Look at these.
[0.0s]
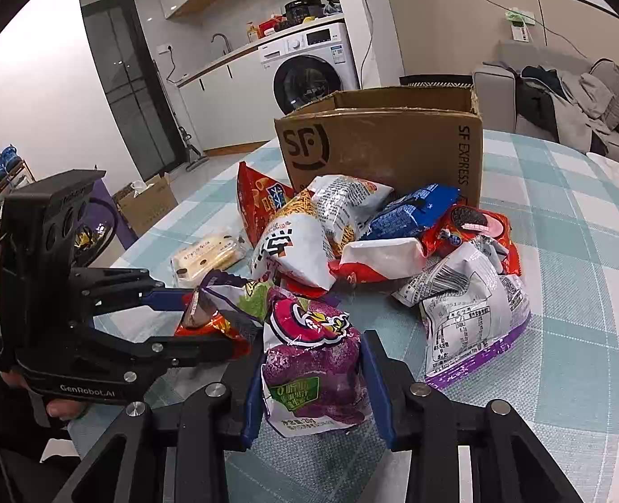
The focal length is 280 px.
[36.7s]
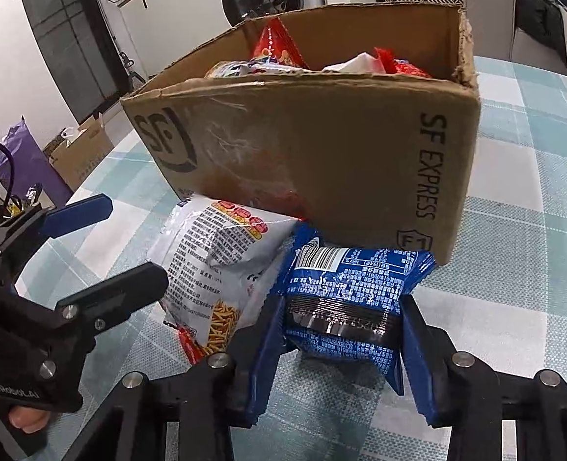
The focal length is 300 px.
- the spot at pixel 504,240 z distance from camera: 5.6 inches
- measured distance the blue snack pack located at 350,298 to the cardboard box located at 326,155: 2.2 inches
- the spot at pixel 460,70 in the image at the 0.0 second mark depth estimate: 54.8 inches
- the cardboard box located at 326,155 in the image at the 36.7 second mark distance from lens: 4.6 inches
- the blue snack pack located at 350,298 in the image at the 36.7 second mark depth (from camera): 4.4 inches
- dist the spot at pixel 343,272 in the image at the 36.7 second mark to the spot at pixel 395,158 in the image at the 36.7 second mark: 1.9 inches
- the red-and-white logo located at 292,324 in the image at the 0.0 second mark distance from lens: 4.2 inches
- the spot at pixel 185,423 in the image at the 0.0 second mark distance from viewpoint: 2.3 inches
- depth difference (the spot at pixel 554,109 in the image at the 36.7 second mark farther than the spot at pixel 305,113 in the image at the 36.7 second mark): 3.5 inches
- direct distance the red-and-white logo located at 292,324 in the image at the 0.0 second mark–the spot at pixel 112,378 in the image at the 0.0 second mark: 3.9 inches
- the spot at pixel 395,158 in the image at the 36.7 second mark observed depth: 4.0 inches
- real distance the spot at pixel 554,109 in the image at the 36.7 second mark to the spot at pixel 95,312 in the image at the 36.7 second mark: 15.6 inches
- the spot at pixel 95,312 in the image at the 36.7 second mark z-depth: 4.0 inches
